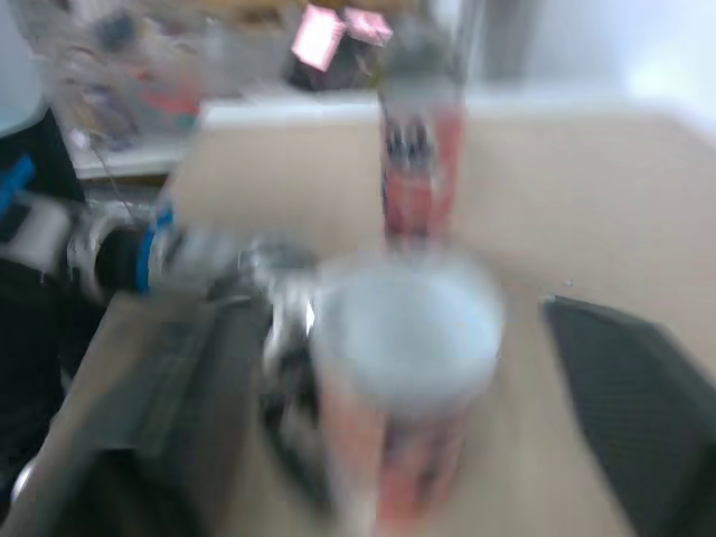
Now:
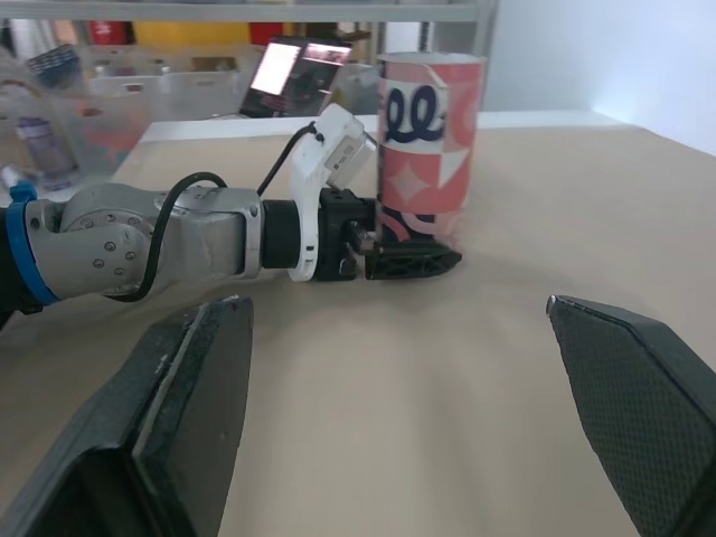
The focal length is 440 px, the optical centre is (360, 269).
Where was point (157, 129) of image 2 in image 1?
[215, 114]
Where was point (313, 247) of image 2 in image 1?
moved
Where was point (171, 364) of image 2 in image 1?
on the gripper
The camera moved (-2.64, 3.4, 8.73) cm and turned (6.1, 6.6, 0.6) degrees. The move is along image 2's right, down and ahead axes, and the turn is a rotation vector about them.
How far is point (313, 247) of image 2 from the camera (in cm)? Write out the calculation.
Same point in image 1: it moved, so can't triangulate
Depth ≈ 29.1 cm
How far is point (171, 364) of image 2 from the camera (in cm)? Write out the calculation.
Same point in image 1: it moves with the camera, so can't triangulate
Depth ≈ 6.5 cm
